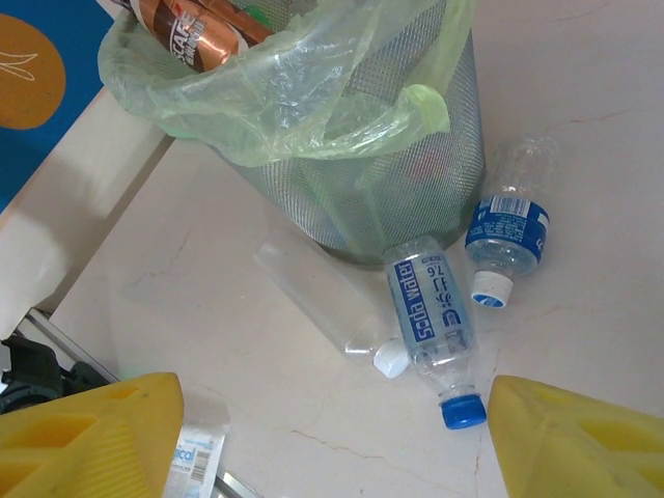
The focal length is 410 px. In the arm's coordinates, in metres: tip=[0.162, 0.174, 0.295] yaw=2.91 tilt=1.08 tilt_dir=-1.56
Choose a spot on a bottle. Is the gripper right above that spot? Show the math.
Bottle: at (434, 322)
Spot straight below the gripper: (484, 471)
Gap right in the picture ≈ -0.013 m
Gap up in the picture ≈ 0.105 m
Picture right, in the arm's axes = (cos(yaw), sin(yaw)) = (cos(2.91), sin(2.91)) = (-0.973, 0.230)
Picture up, in the arm's axes = (-sin(yaw), cos(yaw)) = (-0.230, -0.973)
Move = gap right × picture right + gap up × picture up = -0.013 × (-0.973, 0.230) + 0.105 × (-0.230, -0.973) = (-0.012, -0.105) m
Goal = tip + move = (0.162, 0.174) + (-0.012, -0.105) = (0.150, 0.069) m
Distance to move = √((-0.012)² + (-0.105)²) = 0.106 m
Lined up (within 0.02 m)? 0.106 ≥ 0.02, so no
